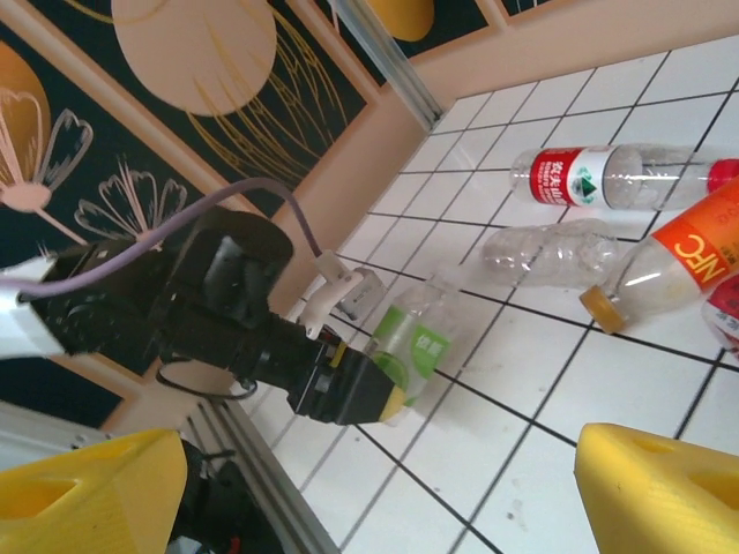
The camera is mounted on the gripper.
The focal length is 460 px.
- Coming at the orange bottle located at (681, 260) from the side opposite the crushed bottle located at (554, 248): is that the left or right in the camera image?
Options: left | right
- right
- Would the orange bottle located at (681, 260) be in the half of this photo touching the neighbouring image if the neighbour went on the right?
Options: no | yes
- yes
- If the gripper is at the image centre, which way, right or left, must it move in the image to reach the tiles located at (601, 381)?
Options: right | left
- right
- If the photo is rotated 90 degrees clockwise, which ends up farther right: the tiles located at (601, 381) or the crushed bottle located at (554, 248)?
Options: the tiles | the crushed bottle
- the crushed bottle
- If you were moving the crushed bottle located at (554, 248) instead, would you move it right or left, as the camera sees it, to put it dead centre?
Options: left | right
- left
